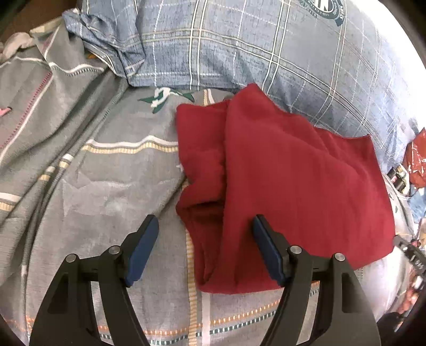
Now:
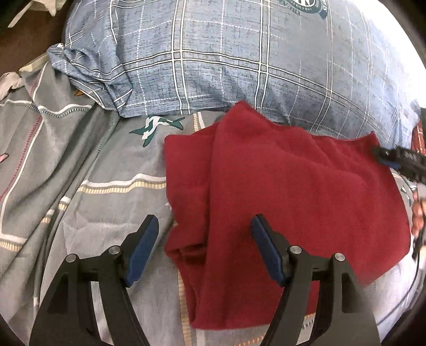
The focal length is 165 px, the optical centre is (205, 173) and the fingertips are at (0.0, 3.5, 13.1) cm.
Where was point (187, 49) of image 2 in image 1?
[207, 29]
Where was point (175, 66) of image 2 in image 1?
[192, 43]
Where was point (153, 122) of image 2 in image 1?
[163, 92]
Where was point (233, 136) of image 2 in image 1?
[245, 113]
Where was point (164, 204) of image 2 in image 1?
[174, 166]
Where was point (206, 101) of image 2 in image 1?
[216, 80]
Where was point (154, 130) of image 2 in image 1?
[165, 99]
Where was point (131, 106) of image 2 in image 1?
[141, 76]
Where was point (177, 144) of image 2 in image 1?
[190, 113]
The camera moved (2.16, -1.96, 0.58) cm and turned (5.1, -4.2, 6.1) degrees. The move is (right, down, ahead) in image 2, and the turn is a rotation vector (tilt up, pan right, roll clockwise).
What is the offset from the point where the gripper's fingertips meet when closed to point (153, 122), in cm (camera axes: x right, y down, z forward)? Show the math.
Same point in image 1: (163, 92)
Lens distortion: too large to triangulate
Depth by eye ≈ 24.3 cm
Right of the camera ≈ -8.2 cm
Down from the camera ≈ -8.0 cm
From the fingertips = (right, down, depth) − fingertips = (-8.2, -8.0, 24.3) − (0.0, 3.5, 13.1) = (-8.2, -11.5, 11.2) cm
If I closed now, would that point be between the fingertips? no
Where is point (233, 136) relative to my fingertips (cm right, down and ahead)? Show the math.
Same point in image 1: (245, 113)
Lens distortion: small
Corrected for the turn = (245, 113) rotated by (-5.1, 4.2, -6.1) degrees = (251, 124)
Shift in x = 251 − 233 = 18 px
Pixels from centre = 251 − 205 = 46 px
Depth = (focal length × move right − pixels from centre × move ahead) / shift = (165 × 2.16 − 46 × 0.58) / 18 = (356.4 − 26.68) / 18 = 329.72 / 18 = 18.3 cm
Right of the camera ≈ 3.3 cm
Down from the camera ≈ -4.2 cm
From the fingertips = (right, down, depth) − fingertips = (3.3, -4.2, 18.3) − (0.0, 3.5, 13.1) = (3.3, -7.7, 5.2) cm
If I closed now, would that point be between the fingertips? no
